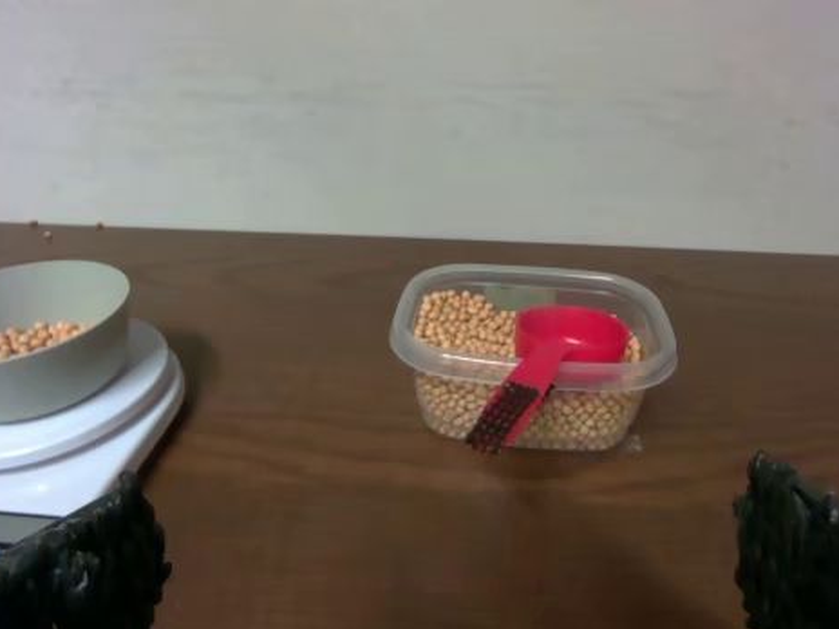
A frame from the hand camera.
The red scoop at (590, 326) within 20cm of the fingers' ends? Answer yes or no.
No.
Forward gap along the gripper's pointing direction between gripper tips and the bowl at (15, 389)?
17.4cm.
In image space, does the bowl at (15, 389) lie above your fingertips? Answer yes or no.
Yes.
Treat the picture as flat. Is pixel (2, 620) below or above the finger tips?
Below.
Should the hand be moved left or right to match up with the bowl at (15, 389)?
Left.
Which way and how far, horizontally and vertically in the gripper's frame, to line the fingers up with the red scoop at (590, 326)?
Right: 9.2cm, then down: 8.0cm.
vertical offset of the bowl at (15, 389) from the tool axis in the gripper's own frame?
Down: 7.9cm.
